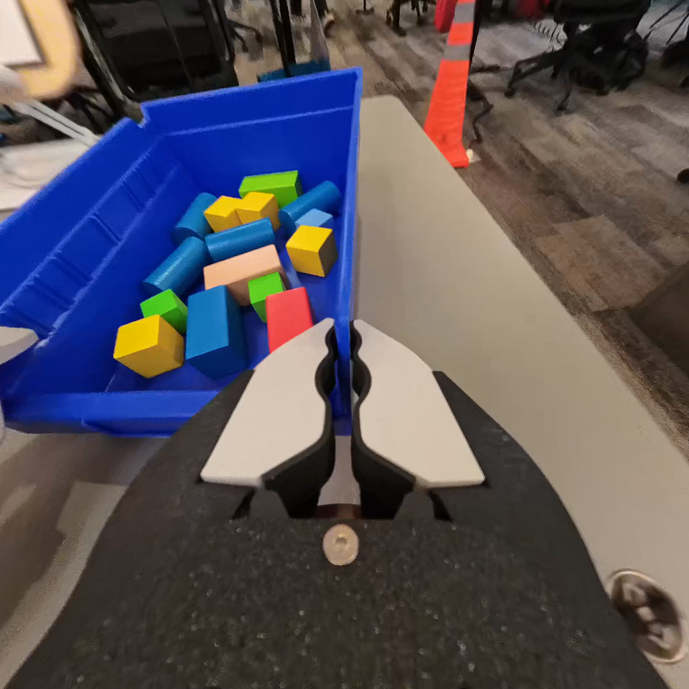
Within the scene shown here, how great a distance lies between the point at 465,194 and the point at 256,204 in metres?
0.243

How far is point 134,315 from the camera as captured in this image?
0.240 m

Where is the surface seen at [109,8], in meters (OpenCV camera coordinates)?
(-0.900, -1.287, 1.108)

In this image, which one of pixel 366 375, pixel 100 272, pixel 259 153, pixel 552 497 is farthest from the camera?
pixel 259 153

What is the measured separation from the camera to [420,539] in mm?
50

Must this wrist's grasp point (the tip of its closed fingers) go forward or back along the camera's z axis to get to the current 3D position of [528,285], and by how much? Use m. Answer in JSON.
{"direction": "forward", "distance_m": 0.120}

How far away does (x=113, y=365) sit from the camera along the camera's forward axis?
8.76 inches

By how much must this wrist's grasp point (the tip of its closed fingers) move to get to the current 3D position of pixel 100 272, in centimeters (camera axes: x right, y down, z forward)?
(-18.2, -4.4, 7.3)

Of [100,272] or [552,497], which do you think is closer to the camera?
[552,497]

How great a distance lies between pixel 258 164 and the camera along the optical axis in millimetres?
305

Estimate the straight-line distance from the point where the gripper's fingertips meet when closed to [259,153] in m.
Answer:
0.256

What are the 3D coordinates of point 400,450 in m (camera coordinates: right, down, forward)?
(0.014, 0.025, 0.069)

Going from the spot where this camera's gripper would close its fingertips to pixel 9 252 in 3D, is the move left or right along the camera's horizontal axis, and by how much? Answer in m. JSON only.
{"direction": "left", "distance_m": 0.197}

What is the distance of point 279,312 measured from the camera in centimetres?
19.4

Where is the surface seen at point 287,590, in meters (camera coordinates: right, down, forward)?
(-0.009, 0.037, 0.044)

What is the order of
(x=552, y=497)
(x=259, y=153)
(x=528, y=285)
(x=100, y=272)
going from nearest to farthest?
(x=552, y=497) → (x=100, y=272) → (x=528, y=285) → (x=259, y=153)

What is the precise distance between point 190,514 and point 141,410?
4.41 inches

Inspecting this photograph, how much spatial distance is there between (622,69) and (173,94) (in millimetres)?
2926

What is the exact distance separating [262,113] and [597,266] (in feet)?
4.736

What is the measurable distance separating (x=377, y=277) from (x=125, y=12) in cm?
172.1

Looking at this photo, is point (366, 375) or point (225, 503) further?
point (366, 375)

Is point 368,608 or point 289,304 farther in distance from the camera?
point 289,304

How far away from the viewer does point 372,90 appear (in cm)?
230.7

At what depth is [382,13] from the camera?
3.593 m

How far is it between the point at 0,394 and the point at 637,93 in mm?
3393

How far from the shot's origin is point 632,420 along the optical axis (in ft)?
0.639

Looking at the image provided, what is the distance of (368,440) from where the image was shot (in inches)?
2.83
